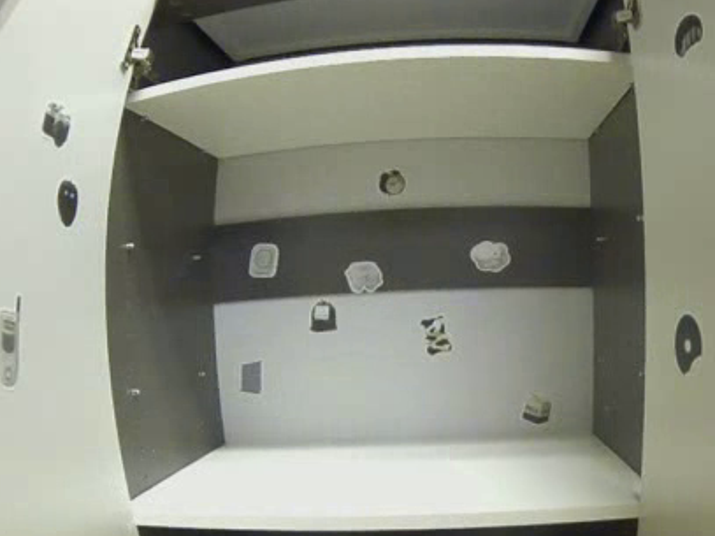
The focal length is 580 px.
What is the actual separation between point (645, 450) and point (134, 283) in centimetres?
52.3

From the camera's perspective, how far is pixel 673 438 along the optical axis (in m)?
0.319

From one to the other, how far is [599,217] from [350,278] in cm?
31.9

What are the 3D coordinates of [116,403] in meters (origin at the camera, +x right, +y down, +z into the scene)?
(-0.244, 0.130, 0.506)

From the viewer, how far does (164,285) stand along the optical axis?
2.072 ft

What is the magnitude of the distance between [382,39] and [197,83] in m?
0.334

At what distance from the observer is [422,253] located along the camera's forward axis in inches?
27.80

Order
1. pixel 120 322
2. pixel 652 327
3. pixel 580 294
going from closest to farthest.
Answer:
pixel 652 327 < pixel 120 322 < pixel 580 294

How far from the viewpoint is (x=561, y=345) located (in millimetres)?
658

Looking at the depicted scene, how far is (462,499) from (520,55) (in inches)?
17.98

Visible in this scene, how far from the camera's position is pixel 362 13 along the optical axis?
2.205 feet

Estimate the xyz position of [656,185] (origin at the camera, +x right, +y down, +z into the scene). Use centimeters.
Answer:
(21.5, -8.2, 37.8)

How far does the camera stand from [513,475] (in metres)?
0.491

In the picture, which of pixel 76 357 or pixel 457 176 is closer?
pixel 76 357

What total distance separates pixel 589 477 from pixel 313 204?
0.507 m

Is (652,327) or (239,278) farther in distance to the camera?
(239,278)

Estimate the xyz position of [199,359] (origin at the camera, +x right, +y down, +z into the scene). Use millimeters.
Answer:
(-206, 120, 698)

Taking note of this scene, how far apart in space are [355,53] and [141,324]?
0.367m

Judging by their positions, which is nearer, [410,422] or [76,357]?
[76,357]

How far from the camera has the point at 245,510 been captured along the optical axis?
0.452 m

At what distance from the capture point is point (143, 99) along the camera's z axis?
1.778 feet

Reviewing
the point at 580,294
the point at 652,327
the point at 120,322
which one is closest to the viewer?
the point at 652,327

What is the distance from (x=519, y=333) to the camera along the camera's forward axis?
26.41 inches
